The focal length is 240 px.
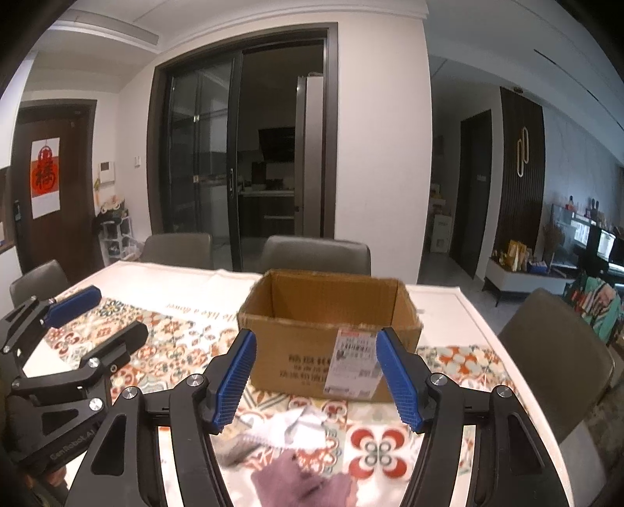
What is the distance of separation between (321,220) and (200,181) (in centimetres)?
100.0

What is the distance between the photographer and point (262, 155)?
3.436m

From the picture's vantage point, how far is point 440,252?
327.1 centimetres

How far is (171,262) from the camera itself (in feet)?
2.729

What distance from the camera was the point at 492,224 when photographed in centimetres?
203.8

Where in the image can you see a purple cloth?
[304, 484]

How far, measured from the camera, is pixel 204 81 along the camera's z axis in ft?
4.251

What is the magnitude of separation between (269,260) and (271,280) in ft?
1.267

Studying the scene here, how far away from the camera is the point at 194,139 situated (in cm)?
149.1

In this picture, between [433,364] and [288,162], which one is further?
[288,162]

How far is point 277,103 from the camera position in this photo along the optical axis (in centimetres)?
295.1

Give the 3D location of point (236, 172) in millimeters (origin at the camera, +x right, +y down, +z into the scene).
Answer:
(-559, -684, 1541)

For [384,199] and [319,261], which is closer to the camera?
[319,261]

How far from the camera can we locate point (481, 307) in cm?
188.3

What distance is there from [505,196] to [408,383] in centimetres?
267.3

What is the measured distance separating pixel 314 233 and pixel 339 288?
127.5 cm

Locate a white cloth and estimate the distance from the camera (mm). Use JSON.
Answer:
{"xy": [289, 425], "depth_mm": 278}

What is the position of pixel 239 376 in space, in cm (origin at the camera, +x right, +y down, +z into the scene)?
(-3.1, 4.4, 8.9)

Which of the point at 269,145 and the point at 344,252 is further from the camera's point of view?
the point at 269,145
